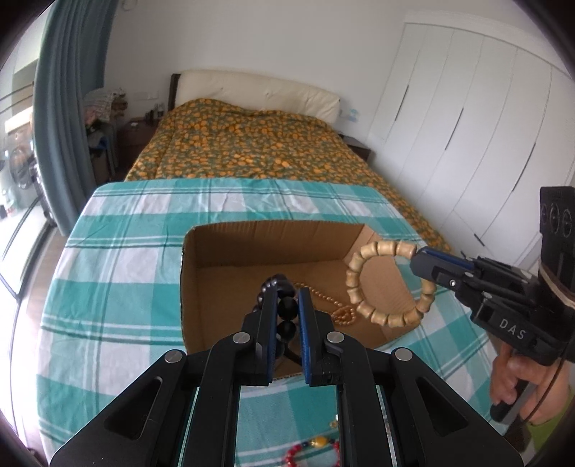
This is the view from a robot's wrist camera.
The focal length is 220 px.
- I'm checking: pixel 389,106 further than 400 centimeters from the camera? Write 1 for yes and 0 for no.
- 0
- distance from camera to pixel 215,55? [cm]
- 146.8 centimeters
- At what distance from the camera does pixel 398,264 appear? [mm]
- 451 millimeters
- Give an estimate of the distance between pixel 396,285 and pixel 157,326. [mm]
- 348 millimeters
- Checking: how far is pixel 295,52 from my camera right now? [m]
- 1.634 meters
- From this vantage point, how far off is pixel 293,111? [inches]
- 76.2 inches
